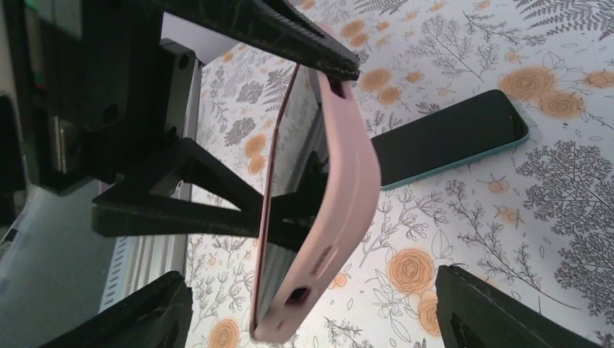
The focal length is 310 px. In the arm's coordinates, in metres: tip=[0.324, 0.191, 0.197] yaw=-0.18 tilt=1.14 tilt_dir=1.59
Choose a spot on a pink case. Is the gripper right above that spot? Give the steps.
Pink case: at (347, 195)
Going straight down, the gripper lands: below the picture
Error right in the picture ≈ 0.025 m
Error up in the picture ≈ 0.003 m
Picture right, in the arm's axes = (cos(yaw), sin(yaw)) = (cos(-0.18), sin(-0.18)) = (0.984, -0.179)
Picture up, in the arm's axes = (-sin(yaw), cos(yaw)) = (0.179, 0.984)
Move = error right * picture right + error up * picture up = 0.025 * (0.984, -0.179) + 0.003 * (0.179, 0.984) = (0.025, -0.002) m
Goal = tip + move = (0.324, 0.191) + (0.025, -0.002) = (0.349, 0.189) m
Distance to move = sqrt(0.025^2 + (-0.002)^2) = 0.025 m
Lined up (within 0.02 m)? 0.025 >= 0.02, so no
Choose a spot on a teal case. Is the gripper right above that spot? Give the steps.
Teal case: at (450, 137)
Going straight down, the gripper lands: below the picture
Error right in the picture ≈ 0.071 m
Error up in the picture ≈ 0.189 m
Picture right, in the arm's axes = (cos(yaw), sin(yaw)) = (cos(-0.18), sin(-0.18)) = (0.984, -0.179)
Picture up, in the arm's axes = (-sin(yaw), cos(yaw)) = (0.179, 0.984)
Move = error right * picture right + error up * picture up = 0.071 * (0.984, -0.179) + 0.189 * (0.179, 0.984) = (0.104, 0.173) m
Goal = tip + move = (0.324, 0.191) + (0.104, 0.173) = (0.428, 0.364) m
Distance to move = sqrt(0.104^2 + 0.173^2) = 0.202 m
Lined up (within 0.02 m)? 0.202 >= 0.02, so no
